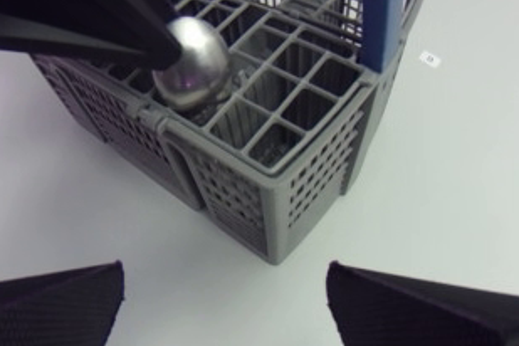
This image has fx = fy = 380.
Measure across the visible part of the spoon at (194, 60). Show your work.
True span ~ 3.4 cm
Edge pixels: (179, 110), (207, 22)
Span in pixels = sqrt((207 - 179)**2 + (110 - 22)**2) = 92 px
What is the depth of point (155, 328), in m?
0.22
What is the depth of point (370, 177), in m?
0.25
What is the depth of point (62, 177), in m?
0.28
